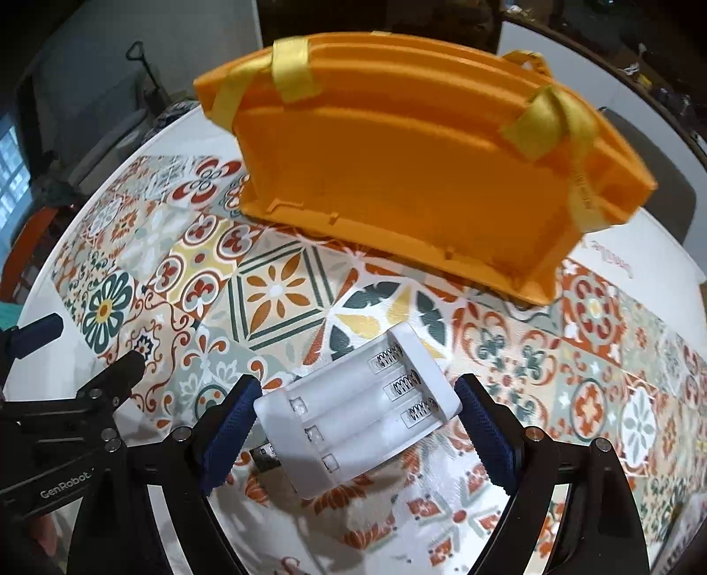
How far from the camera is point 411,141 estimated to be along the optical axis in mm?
123

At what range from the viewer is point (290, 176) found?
0.187 m

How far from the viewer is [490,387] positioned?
167 millimetres

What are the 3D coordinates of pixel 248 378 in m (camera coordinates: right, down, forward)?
(-0.047, 0.032, 0.108)

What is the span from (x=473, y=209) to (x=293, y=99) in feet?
0.404

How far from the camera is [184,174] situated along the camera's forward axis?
0.292 metres

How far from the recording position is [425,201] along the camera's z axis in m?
0.164

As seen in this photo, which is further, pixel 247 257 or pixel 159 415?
pixel 247 257

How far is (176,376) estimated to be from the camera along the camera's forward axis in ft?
0.562

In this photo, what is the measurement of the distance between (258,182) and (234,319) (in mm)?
111

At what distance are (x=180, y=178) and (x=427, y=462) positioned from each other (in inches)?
16.59

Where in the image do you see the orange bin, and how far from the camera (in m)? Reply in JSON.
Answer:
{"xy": [398, 177], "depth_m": 0.153}

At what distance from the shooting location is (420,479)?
14.2 cm

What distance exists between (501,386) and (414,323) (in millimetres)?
79

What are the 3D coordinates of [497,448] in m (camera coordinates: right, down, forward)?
(0.045, 0.046, 0.071)

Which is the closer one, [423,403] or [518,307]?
[423,403]

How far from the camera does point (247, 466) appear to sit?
0.145m

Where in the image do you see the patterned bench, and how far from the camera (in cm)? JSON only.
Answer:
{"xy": [283, 292], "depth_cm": 20.2}

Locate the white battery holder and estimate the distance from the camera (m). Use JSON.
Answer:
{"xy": [358, 414], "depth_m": 0.101}

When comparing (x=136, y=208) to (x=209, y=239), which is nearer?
(x=209, y=239)
